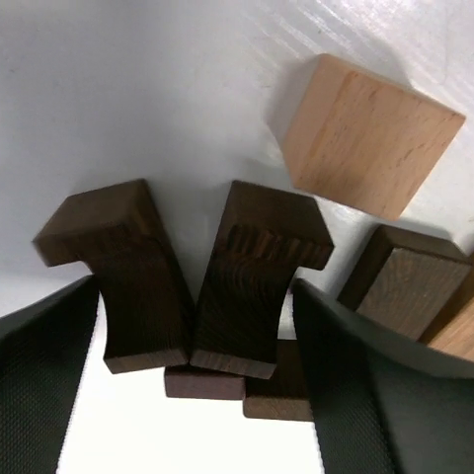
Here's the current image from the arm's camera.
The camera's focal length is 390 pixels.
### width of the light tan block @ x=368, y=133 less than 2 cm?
no

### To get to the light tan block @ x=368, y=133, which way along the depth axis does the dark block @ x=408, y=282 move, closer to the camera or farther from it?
closer

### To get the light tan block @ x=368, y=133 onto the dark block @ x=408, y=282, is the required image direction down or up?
down

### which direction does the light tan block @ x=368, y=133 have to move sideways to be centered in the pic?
left

